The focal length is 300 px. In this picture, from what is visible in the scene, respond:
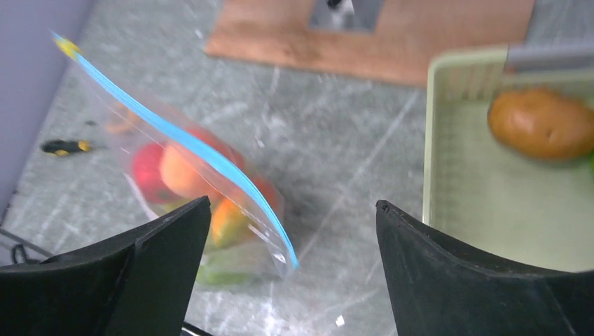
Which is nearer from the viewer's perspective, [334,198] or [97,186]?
[334,198]

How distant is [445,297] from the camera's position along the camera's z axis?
0.076m

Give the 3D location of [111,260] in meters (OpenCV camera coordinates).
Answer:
(-0.047, 0.023, 0.075)

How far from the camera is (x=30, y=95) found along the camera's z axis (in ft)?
2.107

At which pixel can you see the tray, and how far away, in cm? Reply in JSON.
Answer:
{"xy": [429, 140], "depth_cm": 26.8}

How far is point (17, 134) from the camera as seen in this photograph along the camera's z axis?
0.634 m

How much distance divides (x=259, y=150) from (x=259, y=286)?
178 millimetres

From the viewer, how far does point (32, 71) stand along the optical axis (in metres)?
0.639

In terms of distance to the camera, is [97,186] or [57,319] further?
[97,186]

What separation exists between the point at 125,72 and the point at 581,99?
0.677 m

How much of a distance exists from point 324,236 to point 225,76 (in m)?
0.297

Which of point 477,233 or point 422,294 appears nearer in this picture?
point 422,294

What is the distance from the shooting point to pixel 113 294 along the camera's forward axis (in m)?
0.075

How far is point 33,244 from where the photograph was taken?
54.1cm

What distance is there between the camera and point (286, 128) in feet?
1.375

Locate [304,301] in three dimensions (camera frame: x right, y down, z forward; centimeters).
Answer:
(0.2, 15.6, 35.1)

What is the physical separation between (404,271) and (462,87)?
0.882ft

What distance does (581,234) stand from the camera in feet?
0.908
